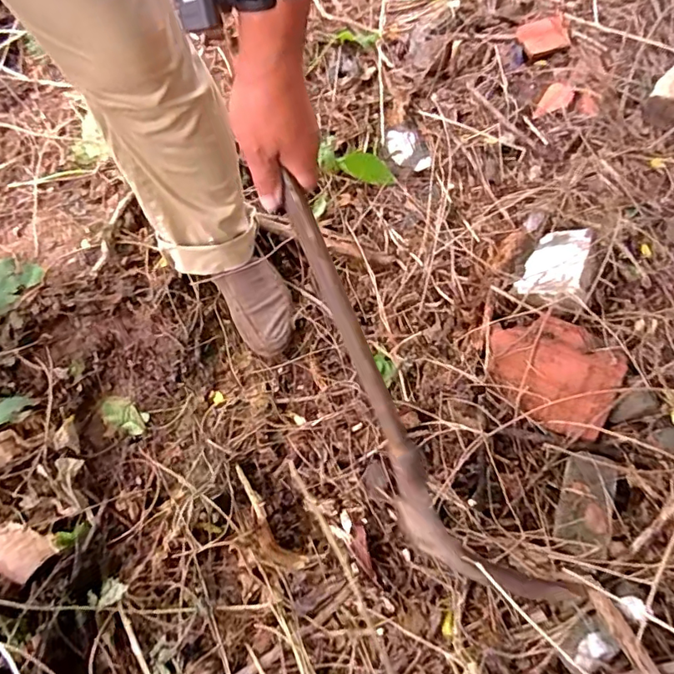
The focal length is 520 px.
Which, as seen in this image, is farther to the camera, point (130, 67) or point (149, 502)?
point (149, 502)

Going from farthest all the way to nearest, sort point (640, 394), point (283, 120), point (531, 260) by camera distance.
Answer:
point (531, 260), point (640, 394), point (283, 120)

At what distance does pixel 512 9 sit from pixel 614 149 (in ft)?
1.296

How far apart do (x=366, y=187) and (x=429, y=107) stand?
0.221 metres

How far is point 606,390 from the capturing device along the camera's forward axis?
652 millimetres

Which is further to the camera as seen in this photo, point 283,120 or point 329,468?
point 329,468

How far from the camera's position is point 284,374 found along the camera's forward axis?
0.804 metres

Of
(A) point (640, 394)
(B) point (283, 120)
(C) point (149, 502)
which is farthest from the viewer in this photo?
(C) point (149, 502)

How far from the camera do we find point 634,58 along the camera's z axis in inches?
35.41

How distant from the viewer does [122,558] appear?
683 millimetres

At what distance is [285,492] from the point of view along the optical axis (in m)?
0.733

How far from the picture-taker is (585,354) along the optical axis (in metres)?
0.672

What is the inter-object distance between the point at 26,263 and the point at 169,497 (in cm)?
43.4

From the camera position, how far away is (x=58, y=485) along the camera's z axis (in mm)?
668

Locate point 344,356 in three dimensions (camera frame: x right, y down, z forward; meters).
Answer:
(0.010, 0.030, 0.806)

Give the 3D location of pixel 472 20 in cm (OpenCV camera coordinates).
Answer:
(27.3, -63.9, 103.1)

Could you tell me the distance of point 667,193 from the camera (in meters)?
0.783

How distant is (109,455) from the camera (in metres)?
0.738

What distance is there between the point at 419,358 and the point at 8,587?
61.0 centimetres

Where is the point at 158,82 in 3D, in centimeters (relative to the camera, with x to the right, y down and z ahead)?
(-16.4, -23.5, 46.4)

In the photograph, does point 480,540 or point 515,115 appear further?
point 515,115

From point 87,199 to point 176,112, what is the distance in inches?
16.01

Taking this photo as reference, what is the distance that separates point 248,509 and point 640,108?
2.888ft
